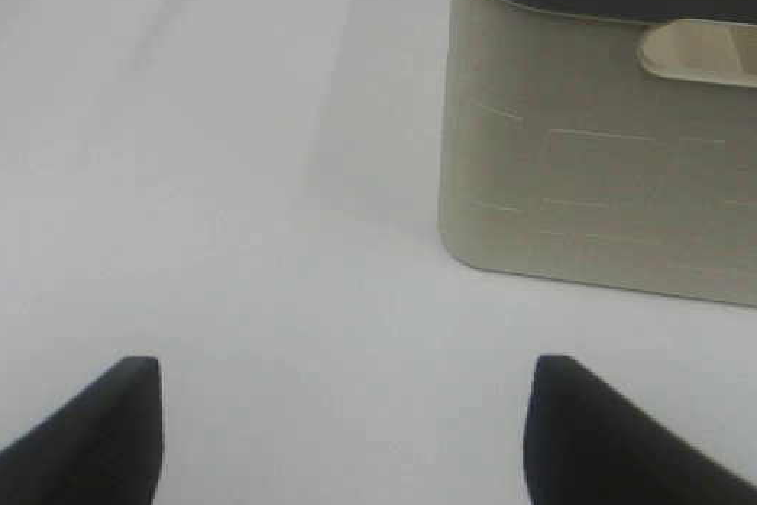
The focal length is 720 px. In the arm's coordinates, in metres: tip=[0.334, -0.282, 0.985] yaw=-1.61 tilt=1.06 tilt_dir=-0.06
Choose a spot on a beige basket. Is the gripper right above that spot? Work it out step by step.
Beige basket: pixel (618, 158)
Going straight down, the gripper lands: below the image
Gap right in the image ≈ 0.136 m
Gap up in the image ≈ 0.181 m
Image right, in the arm's axes = (cos(yaw), sin(yaw)) = (cos(-1.61), sin(-1.61)) = (-0.039, -0.999)
Image up, in the arm's axes = (-sin(yaw), cos(yaw)) = (0.999, -0.039)
Move = gap right × image right + gap up × image up = 0.136 × (-0.039, -0.999) + 0.181 × (0.999, -0.039) = (0.176, -0.143) m
New position = tip + move = (0.334, -0.282) + (0.176, -0.143) = (0.510, -0.425) m
Distance to move = √(0.176² + (-0.143)²) = 0.227 m
Lined up (within 0.02 m)? 0.227 ≥ 0.02, so no
